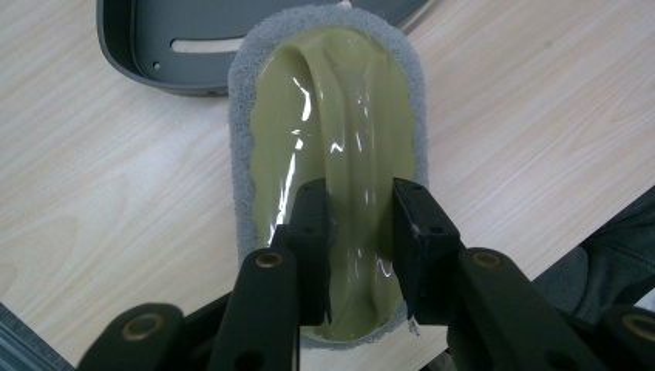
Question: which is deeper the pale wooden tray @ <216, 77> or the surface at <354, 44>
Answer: can't see any pale wooden tray

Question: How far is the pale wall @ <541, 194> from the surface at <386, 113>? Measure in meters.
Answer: not visible

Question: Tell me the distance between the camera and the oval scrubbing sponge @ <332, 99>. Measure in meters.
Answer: 0.093

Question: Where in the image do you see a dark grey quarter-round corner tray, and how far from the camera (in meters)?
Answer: <162, 39>, 0.205m

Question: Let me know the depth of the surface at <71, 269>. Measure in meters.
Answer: 0.217

